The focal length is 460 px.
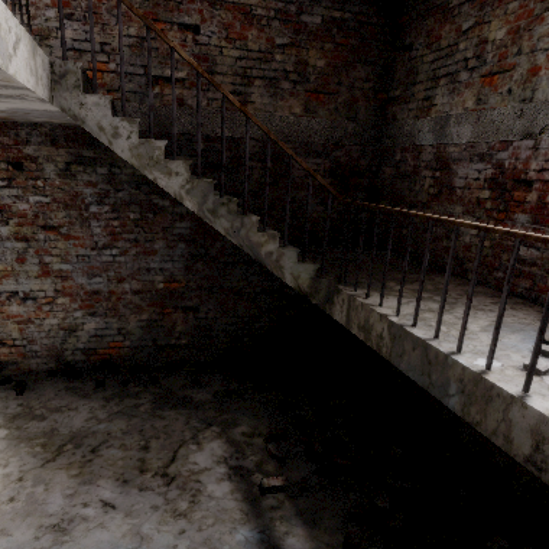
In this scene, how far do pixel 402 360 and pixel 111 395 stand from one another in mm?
3945

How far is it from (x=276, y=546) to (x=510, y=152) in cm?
414

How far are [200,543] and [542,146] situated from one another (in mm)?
4439

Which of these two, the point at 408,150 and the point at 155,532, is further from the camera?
the point at 408,150

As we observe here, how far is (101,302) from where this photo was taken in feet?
20.7

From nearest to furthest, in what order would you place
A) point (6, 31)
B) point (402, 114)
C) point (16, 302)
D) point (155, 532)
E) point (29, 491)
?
point (6, 31) → point (155, 532) → point (29, 491) → point (16, 302) → point (402, 114)

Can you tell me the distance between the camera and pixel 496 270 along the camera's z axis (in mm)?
4721

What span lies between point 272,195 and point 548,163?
343 centimetres

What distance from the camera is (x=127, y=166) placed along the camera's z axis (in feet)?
19.9

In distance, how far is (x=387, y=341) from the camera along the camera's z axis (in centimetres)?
358

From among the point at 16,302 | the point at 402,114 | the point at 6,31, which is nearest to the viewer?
the point at 6,31

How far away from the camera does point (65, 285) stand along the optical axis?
20.1ft

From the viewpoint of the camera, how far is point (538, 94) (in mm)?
4367

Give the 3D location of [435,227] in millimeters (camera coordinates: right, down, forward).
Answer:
(1905, -515, 5687)

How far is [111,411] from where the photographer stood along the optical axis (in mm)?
5341

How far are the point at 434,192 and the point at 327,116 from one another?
1.90 m

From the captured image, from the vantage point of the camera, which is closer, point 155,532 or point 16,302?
point 155,532

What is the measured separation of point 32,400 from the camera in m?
5.46

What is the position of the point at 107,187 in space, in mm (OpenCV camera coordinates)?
(-2138, -1069, 6028)

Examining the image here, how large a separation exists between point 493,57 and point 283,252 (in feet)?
9.36

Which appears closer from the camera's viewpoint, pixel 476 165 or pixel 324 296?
pixel 324 296

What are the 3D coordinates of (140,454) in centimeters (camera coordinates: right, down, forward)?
(-139, 187, 453)

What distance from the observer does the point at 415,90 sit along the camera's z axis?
619cm
